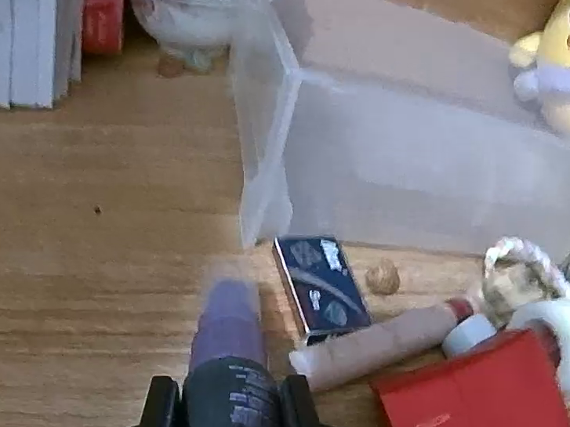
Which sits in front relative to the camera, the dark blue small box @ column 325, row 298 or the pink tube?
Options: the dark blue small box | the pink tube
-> the pink tube
